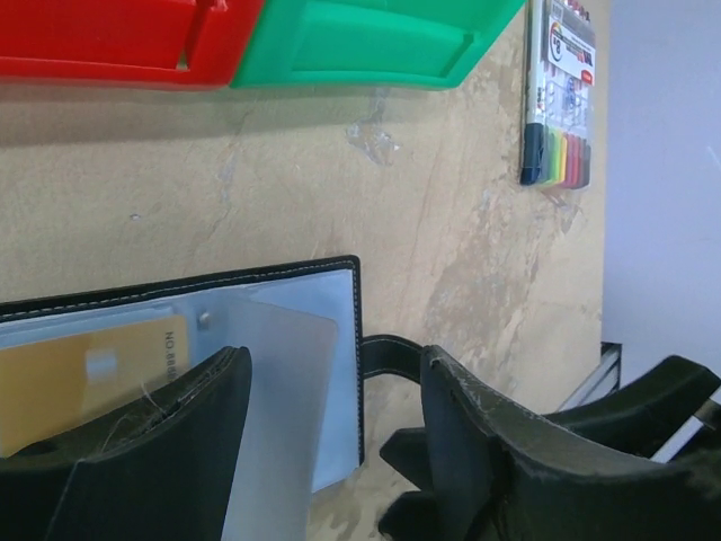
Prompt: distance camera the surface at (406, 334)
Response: 10.4 inches

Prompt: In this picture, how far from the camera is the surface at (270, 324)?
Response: 6.5 inches

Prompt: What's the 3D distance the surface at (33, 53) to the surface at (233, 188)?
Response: 3.2 inches

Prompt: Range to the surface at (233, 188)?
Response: 7.0 inches

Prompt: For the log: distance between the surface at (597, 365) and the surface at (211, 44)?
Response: 20.5 inches

